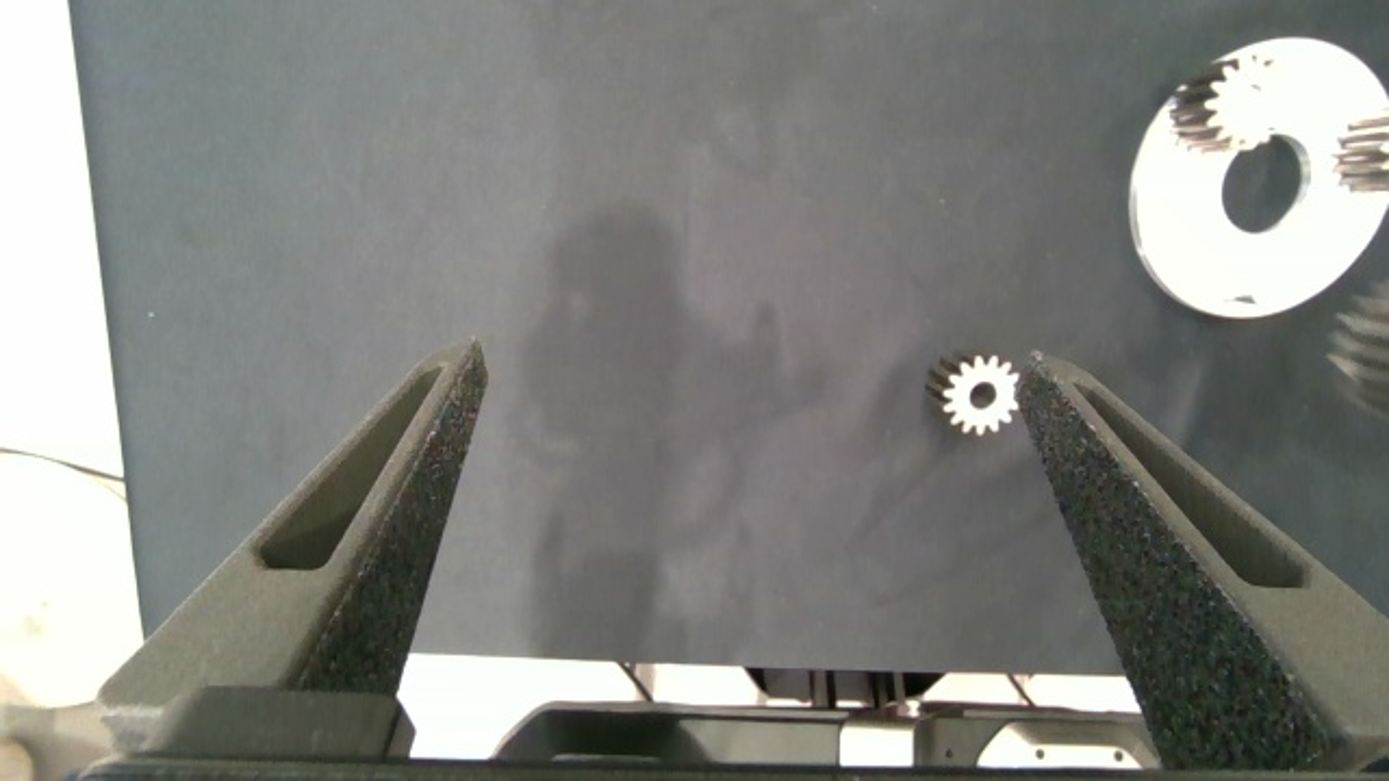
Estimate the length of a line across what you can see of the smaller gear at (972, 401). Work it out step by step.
True span ≈ 4.0 cm
Opposite edges: (972, 356), (972, 432)
Span in the image = 432 − 356 = 76 px
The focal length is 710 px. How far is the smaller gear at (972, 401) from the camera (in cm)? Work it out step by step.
Distance from the camera = focal length × true span / span in the image = 710 × 4.0 / 76 = 37.4 cm
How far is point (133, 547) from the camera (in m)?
0.376
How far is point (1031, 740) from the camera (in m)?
0.495
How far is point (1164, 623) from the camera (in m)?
0.085
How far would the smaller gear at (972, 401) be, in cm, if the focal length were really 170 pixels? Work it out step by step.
Distance from the camera = focal length × true span / span in the image = 170 × 4.0 / 76 = 8.9 cm
